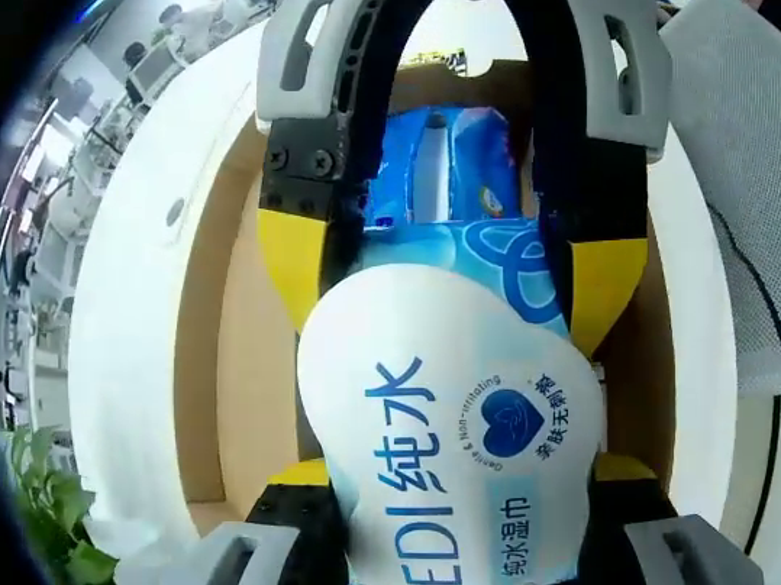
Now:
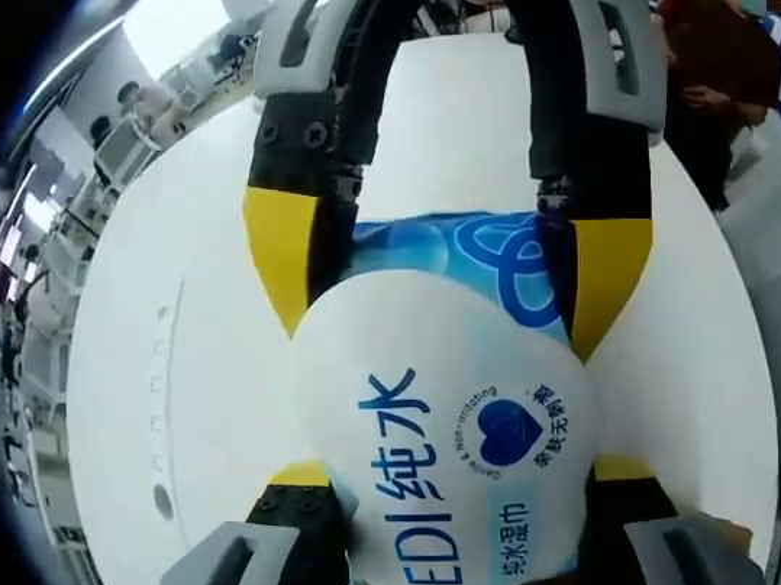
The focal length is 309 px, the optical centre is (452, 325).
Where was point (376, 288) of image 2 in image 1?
moved
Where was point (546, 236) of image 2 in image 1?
on the gripper
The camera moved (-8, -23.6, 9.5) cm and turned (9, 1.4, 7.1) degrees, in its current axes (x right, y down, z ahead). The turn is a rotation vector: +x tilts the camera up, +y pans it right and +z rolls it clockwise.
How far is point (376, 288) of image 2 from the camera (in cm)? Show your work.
Same point in image 1: it moved, so can't triangulate
Estimated depth ≈ 7.0 cm
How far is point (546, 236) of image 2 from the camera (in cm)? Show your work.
Same point in image 1: it moves with the camera, so can't triangulate
Estimated depth ≈ 7.4 cm
